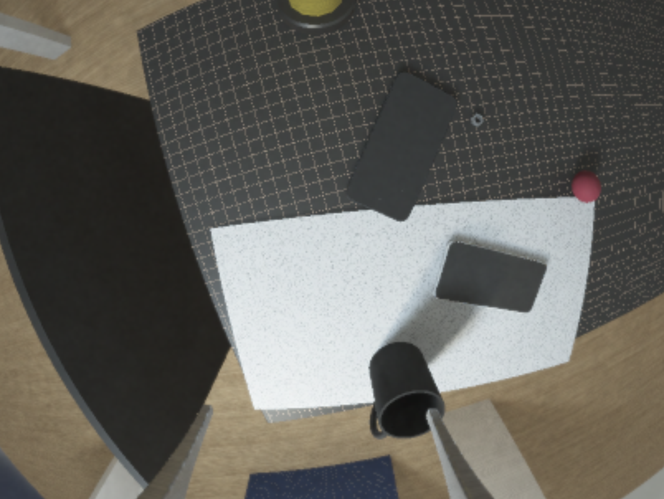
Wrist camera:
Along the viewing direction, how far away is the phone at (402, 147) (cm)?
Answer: 33.9
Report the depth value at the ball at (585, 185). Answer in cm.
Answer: 32.2
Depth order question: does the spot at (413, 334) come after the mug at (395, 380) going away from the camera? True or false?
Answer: true
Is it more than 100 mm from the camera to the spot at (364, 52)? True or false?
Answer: true
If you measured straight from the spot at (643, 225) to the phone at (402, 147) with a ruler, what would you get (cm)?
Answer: 45.6
